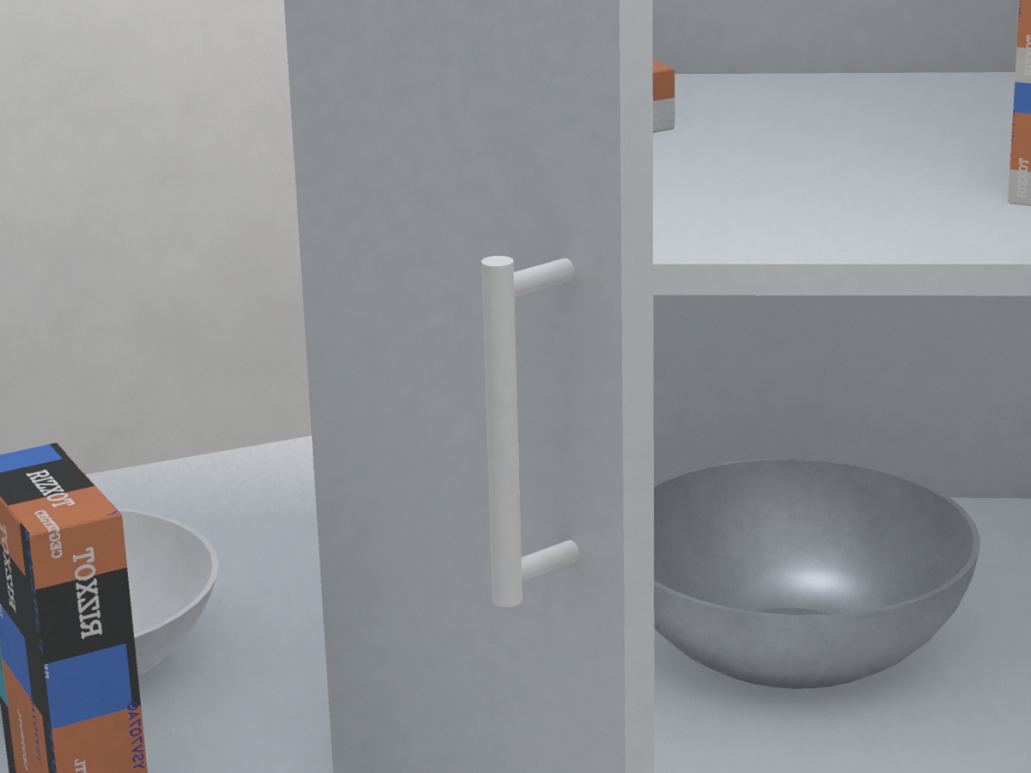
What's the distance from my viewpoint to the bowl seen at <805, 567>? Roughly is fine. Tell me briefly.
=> Close to 119 cm.
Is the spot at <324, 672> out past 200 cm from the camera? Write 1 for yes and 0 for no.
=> 0
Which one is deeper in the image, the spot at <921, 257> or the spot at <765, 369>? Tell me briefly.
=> It would be the spot at <765, 369>.
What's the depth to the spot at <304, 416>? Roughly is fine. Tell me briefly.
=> It's 170 cm away.
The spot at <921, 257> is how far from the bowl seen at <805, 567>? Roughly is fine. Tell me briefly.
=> It comes to 29 cm.
